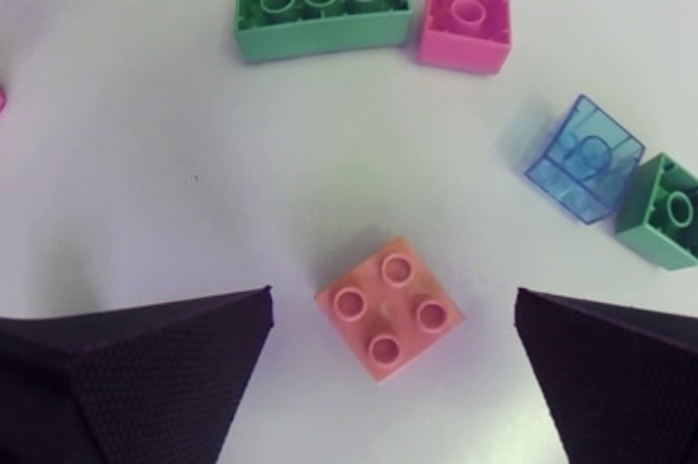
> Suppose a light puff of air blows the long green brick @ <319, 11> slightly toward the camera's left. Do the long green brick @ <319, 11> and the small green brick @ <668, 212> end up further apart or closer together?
further apart
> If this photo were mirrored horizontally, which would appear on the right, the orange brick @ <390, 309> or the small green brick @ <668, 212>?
the orange brick
